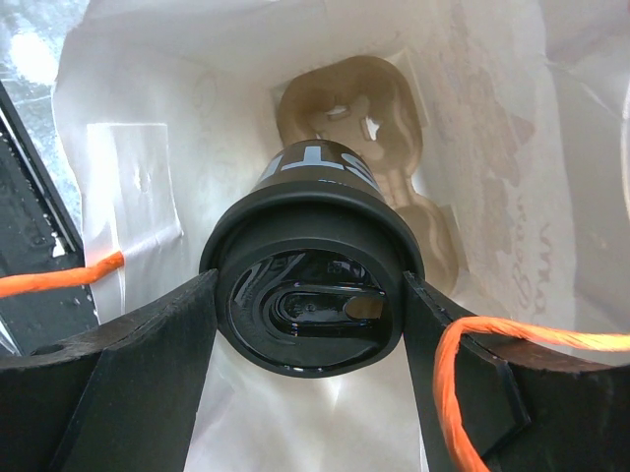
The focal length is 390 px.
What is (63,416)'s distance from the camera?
0.202ft

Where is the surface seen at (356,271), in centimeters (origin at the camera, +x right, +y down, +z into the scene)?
(1.2, 1.3, 13.4)

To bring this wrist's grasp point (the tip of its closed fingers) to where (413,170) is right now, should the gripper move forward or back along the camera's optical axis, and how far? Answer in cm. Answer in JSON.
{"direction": "forward", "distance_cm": 17.7}

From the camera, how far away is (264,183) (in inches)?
5.99

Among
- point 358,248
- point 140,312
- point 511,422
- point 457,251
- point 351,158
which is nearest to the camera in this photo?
point 511,422

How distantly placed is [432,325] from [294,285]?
0.051 metres

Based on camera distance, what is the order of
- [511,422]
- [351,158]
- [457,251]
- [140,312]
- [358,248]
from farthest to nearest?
[457,251]
[351,158]
[358,248]
[140,312]
[511,422]

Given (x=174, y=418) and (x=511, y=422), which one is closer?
(x=511, y=422)

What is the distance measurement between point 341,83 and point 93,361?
279 mm

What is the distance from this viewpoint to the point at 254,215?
0.446 ft

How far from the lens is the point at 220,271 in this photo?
139 millimetres

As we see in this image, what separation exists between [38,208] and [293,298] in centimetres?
26.1

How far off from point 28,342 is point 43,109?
18.0 cm

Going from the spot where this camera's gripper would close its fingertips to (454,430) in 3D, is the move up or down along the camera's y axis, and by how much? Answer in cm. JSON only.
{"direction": "down", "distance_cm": 2.6}

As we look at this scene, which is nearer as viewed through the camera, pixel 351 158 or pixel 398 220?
pixel 398 220

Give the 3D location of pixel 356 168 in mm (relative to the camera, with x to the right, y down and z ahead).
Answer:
(16, -30, 176)

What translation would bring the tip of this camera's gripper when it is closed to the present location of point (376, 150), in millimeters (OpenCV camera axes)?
(51, -88, 176)

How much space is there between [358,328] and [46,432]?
10.5cm

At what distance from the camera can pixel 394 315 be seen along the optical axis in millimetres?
136

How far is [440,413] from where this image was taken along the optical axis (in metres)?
0.098

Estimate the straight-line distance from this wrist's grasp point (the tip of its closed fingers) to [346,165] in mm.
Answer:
55

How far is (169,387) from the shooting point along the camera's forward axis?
0.102m

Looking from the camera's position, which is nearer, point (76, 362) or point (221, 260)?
point (76, 362)

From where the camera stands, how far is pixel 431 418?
0.106m

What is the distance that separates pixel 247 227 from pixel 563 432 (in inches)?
4.20

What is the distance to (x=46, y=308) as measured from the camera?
301 mm

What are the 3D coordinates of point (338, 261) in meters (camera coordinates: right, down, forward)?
(0.005, 0.009, 0.132)
